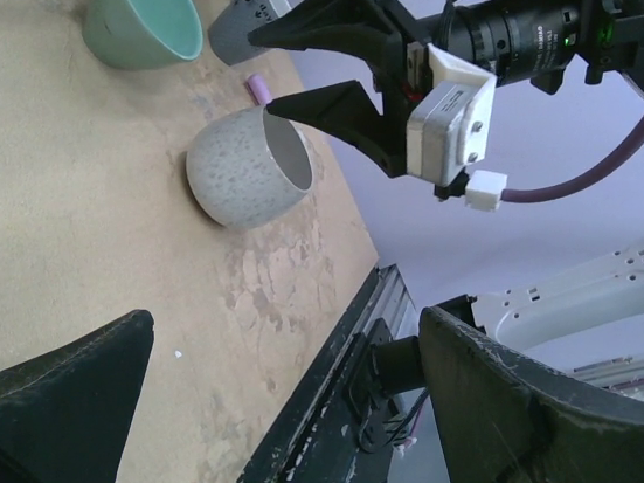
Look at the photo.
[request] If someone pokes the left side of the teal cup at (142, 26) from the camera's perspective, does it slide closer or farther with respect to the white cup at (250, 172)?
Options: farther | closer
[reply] closer
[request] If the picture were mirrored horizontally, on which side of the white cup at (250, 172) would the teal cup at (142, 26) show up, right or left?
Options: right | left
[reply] right
